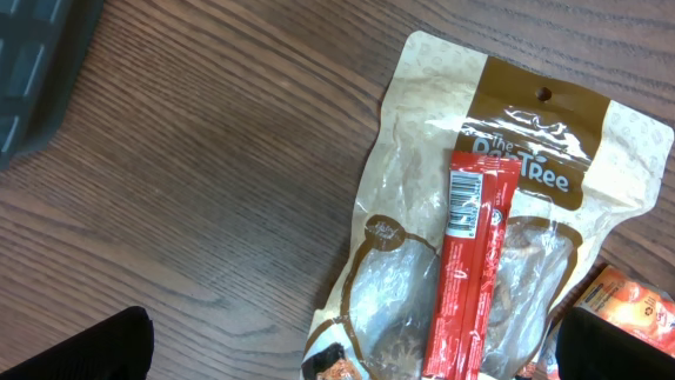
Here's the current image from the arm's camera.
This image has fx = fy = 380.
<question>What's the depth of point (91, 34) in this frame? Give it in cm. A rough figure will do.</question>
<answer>Estimated at 21 cm.</answer>
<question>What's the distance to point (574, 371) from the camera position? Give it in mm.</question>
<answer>Point (574, 371) sits about 87 mm away.</answer>
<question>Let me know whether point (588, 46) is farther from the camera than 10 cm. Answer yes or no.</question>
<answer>Yes.</answer>
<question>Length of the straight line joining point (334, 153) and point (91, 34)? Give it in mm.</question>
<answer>Approximately 150 mm.</answer>
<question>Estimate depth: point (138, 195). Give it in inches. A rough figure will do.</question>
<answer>Point (138, 195) sits about 9 in away.</answer>
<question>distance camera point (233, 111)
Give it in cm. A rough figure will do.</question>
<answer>22 cm.</answer>
